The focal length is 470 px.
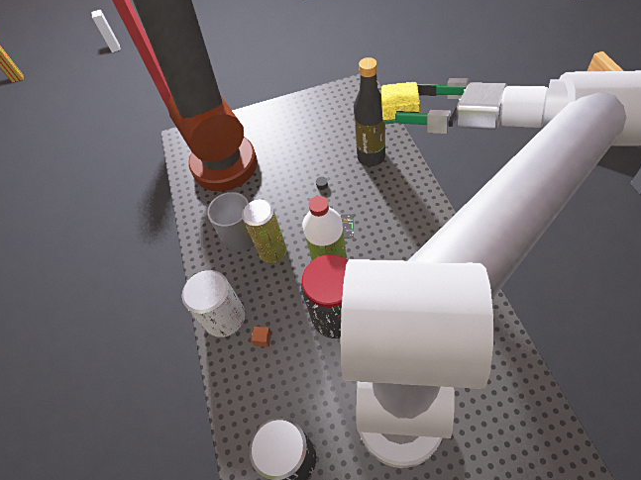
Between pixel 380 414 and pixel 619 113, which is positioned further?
pixel 619 113

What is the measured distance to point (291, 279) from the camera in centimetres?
85.2

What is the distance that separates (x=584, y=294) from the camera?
1.521m

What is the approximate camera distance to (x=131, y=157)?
210.0cm

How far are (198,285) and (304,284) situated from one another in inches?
6.87

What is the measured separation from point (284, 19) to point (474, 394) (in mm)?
2360

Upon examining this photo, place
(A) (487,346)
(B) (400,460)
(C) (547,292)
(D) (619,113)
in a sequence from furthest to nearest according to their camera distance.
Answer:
(C) (547,292)
(B) (400,460)
(D) (619,113)
(A) (487,346)

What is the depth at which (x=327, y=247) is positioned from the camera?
0.764 m

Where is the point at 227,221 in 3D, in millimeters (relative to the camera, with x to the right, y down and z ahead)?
(-181, -36, 919)

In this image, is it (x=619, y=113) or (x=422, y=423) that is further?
(x=619, y=113)

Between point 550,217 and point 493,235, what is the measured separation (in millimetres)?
95

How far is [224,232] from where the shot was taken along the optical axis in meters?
0.842

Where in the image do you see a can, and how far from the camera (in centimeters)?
(265, 231), 78.1 centimeters

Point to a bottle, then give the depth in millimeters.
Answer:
[369, 117], 858 millimeters

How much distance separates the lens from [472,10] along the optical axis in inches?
94.57

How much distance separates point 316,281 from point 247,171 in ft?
1.226

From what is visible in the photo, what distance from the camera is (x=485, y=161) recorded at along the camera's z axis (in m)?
1.863

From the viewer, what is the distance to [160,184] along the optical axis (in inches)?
78.57

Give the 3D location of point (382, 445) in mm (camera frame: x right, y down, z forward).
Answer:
(87, 288, 654)

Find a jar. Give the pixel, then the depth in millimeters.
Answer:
[325, 293], 678 millimeters
